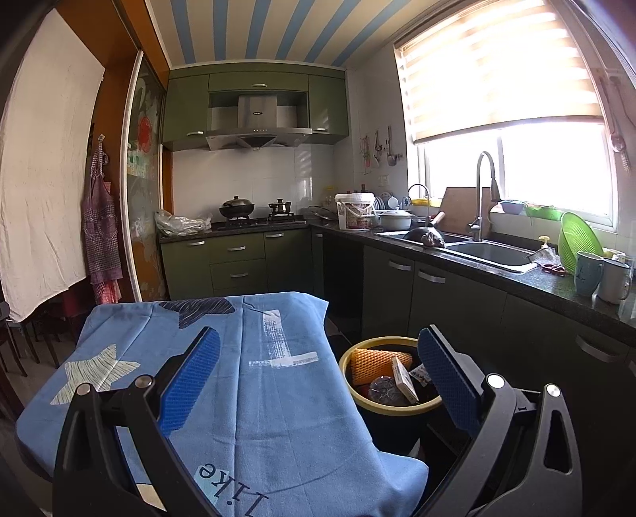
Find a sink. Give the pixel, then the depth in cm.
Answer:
(489,251), 89.7 cm

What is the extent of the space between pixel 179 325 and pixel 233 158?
6.973 ft

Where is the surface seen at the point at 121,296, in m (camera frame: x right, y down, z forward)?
(-1.213, 0.211, 1.178)

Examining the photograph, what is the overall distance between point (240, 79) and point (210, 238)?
4.858 feet

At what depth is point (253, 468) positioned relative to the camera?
186 millimetres

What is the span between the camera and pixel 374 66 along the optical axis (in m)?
1.617

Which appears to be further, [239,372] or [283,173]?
[283,173]

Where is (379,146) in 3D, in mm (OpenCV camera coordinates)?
(536, -968, 1834)

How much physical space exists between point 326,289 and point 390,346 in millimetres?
1314

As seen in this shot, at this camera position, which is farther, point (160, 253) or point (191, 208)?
point (191, 208)

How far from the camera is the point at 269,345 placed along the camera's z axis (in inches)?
17.11

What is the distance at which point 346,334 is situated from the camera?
157.1cm

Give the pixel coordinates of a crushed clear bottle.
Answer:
(384,392)

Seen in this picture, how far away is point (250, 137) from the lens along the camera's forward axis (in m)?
1.896

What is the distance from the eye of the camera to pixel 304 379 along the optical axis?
341 mm

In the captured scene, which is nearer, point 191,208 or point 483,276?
point 483,276

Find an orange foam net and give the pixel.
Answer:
(374, 363)

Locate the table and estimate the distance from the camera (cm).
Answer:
(254, 398), 30.1 cm

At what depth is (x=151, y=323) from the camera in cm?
49.7

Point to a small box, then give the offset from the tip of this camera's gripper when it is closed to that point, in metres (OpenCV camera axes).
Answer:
(404,378), offset (0.154, 0.164, 0.243)

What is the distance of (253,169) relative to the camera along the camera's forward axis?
7.480ft

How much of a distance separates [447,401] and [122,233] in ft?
5.113
